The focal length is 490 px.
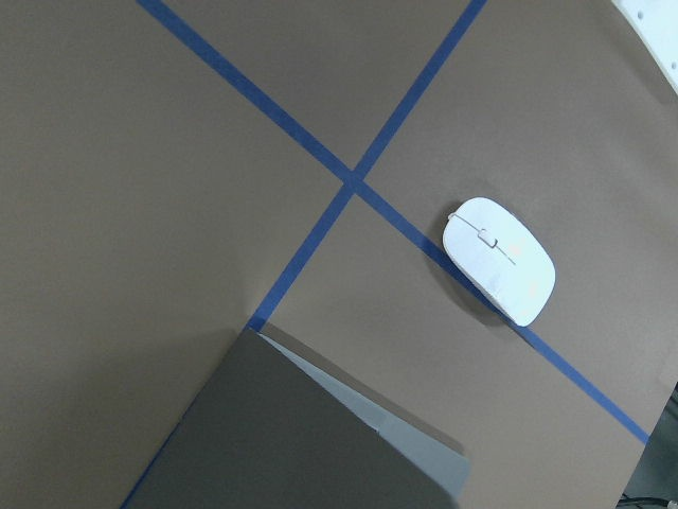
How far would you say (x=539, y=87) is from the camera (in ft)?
1.27

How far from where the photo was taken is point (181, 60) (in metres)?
0.28

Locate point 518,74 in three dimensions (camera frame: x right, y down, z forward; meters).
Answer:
(0.139, -0.140, 0.379)

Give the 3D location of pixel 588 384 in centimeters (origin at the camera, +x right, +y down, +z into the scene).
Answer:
(21.8, 11.1, 42.8)

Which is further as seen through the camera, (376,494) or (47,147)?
(47,147)

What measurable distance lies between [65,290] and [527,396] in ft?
1.13

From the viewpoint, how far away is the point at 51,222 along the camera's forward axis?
260 mm

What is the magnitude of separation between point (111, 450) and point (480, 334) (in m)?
0.26

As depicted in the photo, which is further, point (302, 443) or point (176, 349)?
point (176, 349)

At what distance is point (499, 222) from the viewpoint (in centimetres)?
35.5

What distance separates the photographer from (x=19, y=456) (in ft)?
0.85

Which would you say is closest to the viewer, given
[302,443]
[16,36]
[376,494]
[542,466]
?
[376,494]

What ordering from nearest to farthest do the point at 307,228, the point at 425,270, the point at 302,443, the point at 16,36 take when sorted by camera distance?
the point at 302,443 → the point at 16,36 → the point at 307,228 → the point at 425,270

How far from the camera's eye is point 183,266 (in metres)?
0.29

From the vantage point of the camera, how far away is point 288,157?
12.21 inches

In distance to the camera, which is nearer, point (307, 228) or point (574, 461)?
point (307, 228)

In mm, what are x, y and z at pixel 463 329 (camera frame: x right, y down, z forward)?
(94, 55, 373)

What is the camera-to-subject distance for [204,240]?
29.3cm

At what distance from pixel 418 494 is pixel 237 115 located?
237 millimetres

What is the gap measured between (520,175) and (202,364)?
0.896 feet

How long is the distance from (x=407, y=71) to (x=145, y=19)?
0.554 feet

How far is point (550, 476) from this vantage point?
0.42m

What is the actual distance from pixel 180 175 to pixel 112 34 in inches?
3.22
